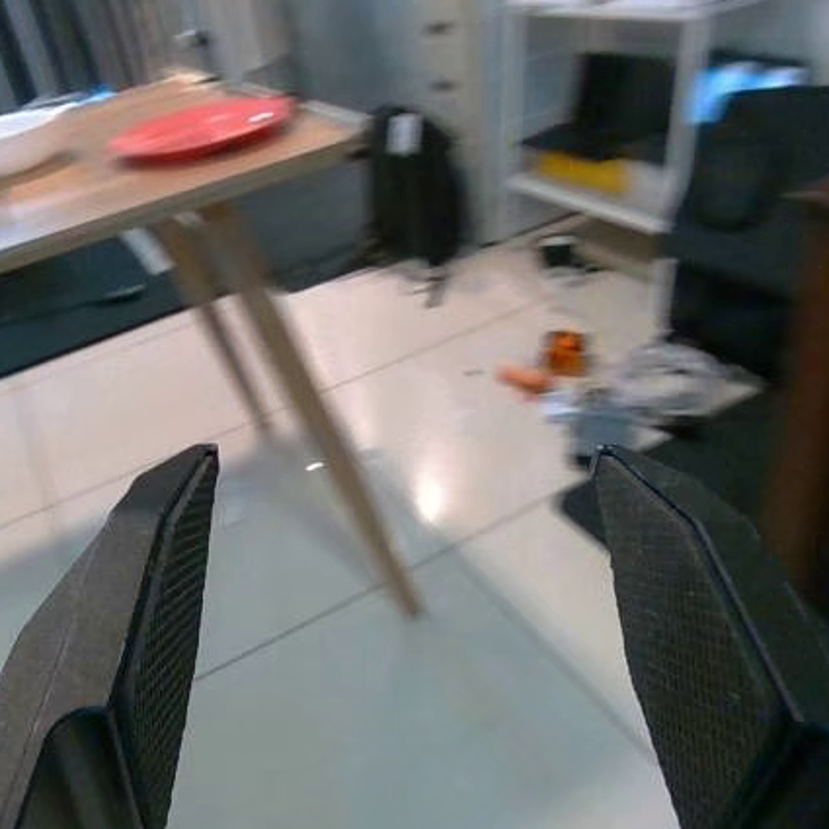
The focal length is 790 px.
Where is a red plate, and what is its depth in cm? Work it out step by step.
Location: (199, 125)
Edge pixels: (115, 155), (295, 104)
Span in pixels = √((295 − 115)² + (155 − 104)²) = 187 px
True span ≈ 19.5 cm
Depth = focal length × true span ÷ span in pixels = 790 × 19.5 ÷ 187 = 82.4 cm
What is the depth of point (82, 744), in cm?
6.5
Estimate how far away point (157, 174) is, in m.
0.77
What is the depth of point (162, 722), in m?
0.08
